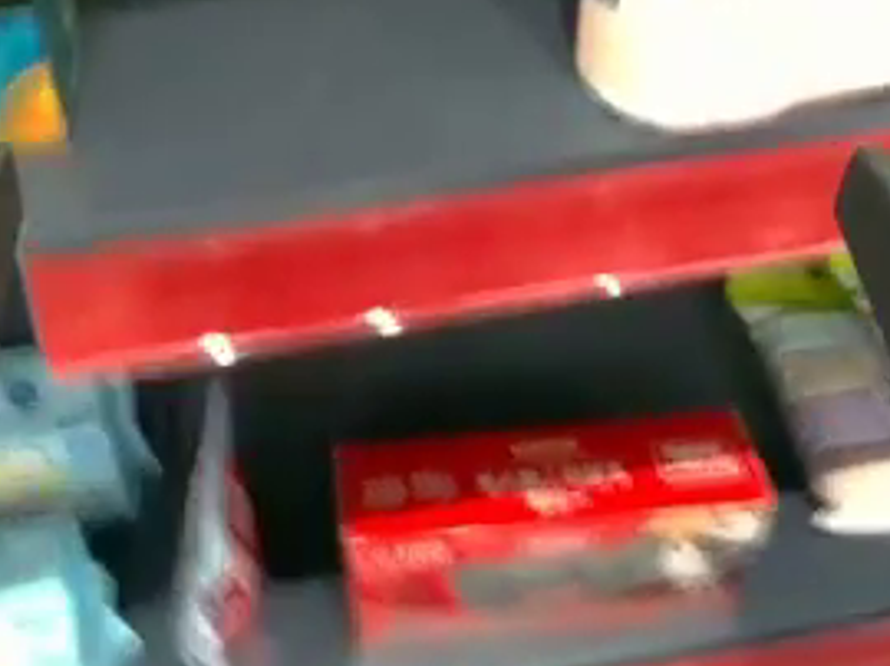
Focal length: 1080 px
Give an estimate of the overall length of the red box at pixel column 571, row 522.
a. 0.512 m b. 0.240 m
b
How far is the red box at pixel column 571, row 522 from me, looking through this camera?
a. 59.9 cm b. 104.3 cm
a
